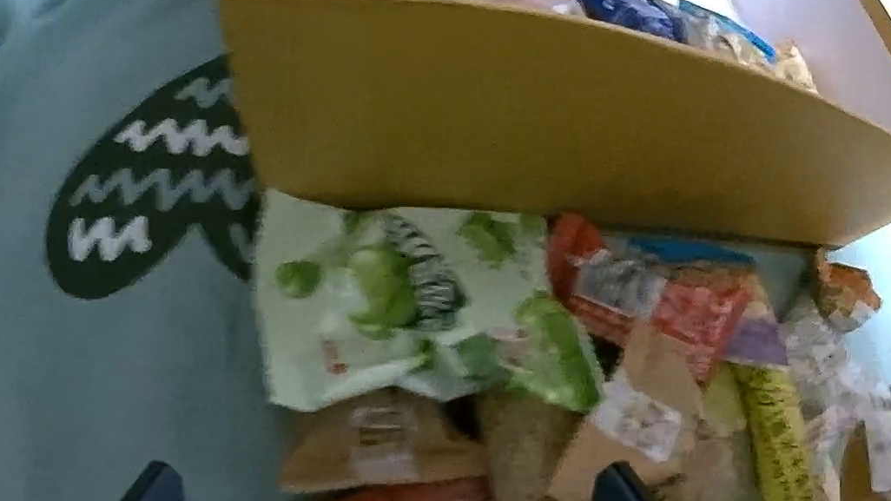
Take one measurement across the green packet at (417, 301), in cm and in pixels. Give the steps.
True size ~ 9.5 cm
Edges: (255, 300), (556, 302)
Size in pixels = sqrt((556 - 255)**2 + (302 - 300)**2) = 301 px
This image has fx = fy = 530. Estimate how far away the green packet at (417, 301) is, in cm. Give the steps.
Distance from the camera = focal length * true size / size in pixels = 530 * 9.5 / 301 = 16.7 cm
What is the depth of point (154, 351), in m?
0.19
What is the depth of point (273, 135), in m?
0.15
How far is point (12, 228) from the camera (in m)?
0.20
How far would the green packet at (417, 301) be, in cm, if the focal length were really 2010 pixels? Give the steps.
Distance from the camera = focal length * true size / size in pixels = 2010 * 9.5 / 301 = 63.4 cm
